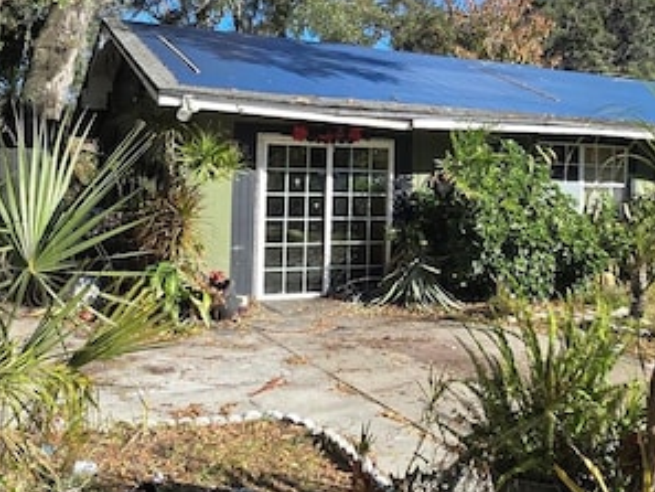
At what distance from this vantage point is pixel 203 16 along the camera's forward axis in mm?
19954

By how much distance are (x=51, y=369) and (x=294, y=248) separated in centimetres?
704

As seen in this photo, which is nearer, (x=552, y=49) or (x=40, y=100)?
(x=40, y=100)

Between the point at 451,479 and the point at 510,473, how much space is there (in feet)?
1.11

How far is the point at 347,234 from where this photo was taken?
419 inches

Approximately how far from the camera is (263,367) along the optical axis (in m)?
7.09

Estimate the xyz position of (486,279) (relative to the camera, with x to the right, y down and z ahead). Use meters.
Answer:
(1.91, 0.39, 9.71)

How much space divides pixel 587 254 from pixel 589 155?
2624mm

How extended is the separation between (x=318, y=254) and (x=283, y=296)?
0.69m

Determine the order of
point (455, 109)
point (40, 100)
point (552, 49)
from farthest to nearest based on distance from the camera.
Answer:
point (552, 49), point (40, 100), point (455, 109)

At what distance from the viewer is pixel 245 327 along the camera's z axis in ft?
28.6

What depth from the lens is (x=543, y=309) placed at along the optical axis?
9.40 metres

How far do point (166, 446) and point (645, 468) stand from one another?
9.45 ft

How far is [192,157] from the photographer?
8.86 metres

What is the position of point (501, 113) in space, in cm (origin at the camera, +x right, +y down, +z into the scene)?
(232, -175, 1055)

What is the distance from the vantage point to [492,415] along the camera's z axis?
316 centimetres

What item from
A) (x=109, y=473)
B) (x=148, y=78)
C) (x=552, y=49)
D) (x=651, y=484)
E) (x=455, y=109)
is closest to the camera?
(x=651, y=484)

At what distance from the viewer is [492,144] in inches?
420

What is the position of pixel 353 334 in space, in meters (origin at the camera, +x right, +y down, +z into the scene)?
(0.29, 0.89, 8.47)

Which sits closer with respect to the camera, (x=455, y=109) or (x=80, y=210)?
(x=80, y=210)

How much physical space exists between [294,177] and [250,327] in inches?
88.6

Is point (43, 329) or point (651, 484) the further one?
point (43, 329)

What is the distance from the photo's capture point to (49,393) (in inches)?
125
